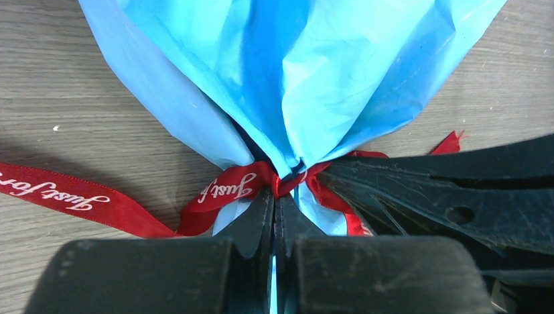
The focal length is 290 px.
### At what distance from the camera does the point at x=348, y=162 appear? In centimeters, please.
15.6 cm

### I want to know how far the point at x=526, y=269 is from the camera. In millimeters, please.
98 mm

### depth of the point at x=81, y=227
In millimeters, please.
156 mm

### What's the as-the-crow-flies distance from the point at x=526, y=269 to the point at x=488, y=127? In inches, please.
10.5 in

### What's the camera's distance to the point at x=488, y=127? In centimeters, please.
31.0 cm

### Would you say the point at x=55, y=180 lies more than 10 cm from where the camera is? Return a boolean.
true

